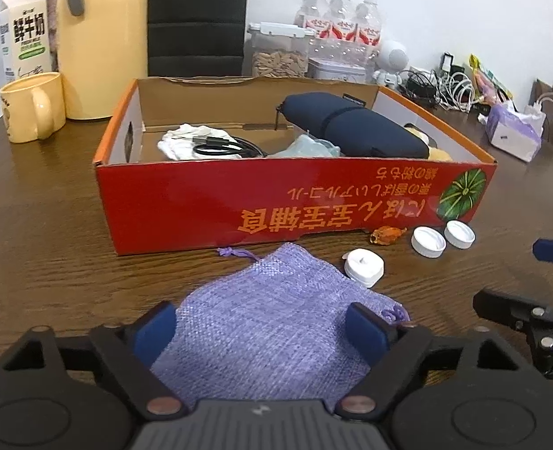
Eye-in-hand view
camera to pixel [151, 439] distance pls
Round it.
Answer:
5 centimeters
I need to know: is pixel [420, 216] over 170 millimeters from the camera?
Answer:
Yes
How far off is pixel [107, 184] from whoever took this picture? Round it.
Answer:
17 centimeters
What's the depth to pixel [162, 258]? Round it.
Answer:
22 centimeters
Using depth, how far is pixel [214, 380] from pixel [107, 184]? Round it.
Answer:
12 centimeters
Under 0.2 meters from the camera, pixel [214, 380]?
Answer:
Yes
